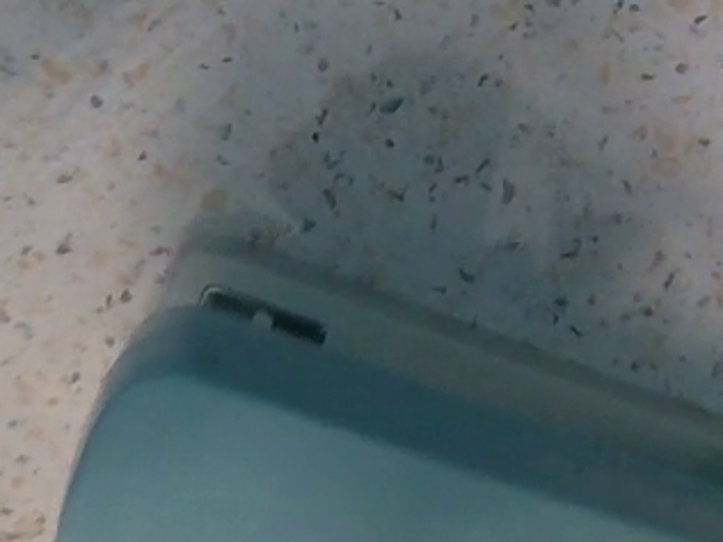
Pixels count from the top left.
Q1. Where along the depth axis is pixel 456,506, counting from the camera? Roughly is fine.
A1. around 4 in

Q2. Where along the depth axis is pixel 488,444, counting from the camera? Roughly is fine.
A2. around 4 in

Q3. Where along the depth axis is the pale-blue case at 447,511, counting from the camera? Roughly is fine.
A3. around 4 in

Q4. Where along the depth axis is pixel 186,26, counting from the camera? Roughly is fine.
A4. around 6 in

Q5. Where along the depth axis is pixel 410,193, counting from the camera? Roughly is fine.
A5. around 6 in

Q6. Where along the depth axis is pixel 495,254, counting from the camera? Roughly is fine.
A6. around 6 in

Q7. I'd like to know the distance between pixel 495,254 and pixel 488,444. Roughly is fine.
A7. around 2 in

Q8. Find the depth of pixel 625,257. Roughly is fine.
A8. around 6 in

